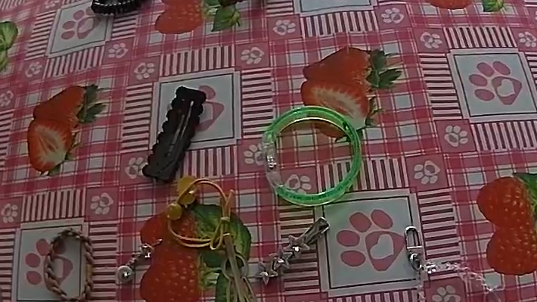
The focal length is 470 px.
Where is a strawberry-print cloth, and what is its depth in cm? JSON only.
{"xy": [429, 14], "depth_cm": 39.4}
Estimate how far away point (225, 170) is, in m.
0.358
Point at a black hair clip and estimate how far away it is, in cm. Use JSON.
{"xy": [185, 110], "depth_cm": 37.1}
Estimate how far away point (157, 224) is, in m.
0.348
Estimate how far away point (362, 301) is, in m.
0.314
